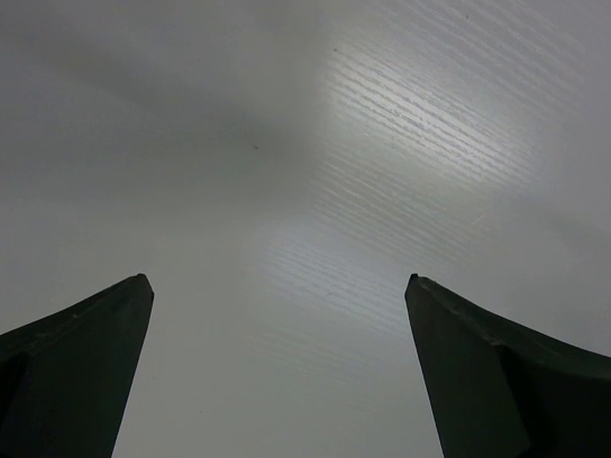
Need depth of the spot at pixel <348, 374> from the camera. About 28.0 cm from the camera.
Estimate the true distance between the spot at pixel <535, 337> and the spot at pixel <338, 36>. I'd say 14.7 cm.
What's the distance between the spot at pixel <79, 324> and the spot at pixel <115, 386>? It's about 2.8 cm.
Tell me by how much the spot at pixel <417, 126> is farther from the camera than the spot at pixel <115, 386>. 9.3 cm more distance.
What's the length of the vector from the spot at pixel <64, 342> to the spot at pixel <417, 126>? I get 17.4 cm.
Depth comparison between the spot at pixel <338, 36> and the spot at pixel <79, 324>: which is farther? The spot at pixel <338, 36> is further.
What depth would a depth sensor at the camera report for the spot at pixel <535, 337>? I'd say 9.1 cm.
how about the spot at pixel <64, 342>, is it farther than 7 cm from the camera yes
